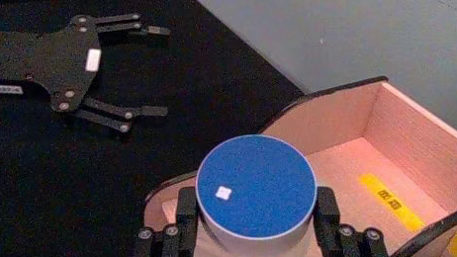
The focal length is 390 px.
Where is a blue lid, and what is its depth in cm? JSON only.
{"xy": [256, 190], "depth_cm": 15.0}
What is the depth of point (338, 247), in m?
0.135
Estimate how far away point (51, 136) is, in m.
0.404
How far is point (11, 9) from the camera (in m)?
0.667
